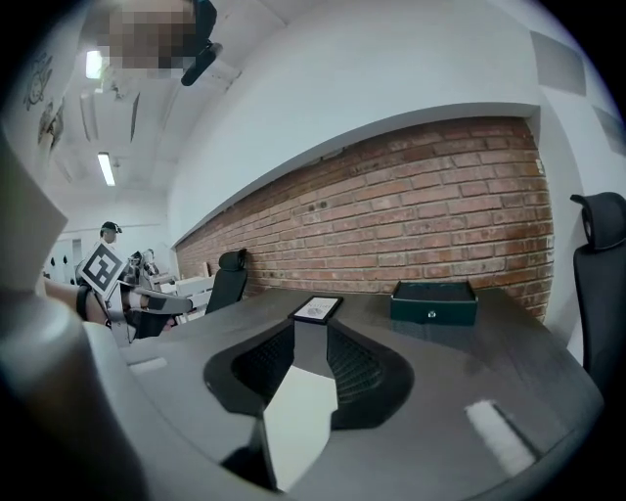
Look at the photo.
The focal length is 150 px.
Operator: Give the depth of pixel (330, 139) relative to the camera. Measure in millimetres. Leave out the unit.
Robot: 502
Operator: distance camera pixel (398, 291)
Measure in millimetres. Leave out the unit.
Robot: 433
Operator: What's the camera depth reading for pixel (222, 269), in millimetres? Leave out the unit.
Robot: 1111
Operator: I need to know which of pixel (244, 320) and pixel (360, 293) is farther from the camera.
Robot: pixel (360, 293)
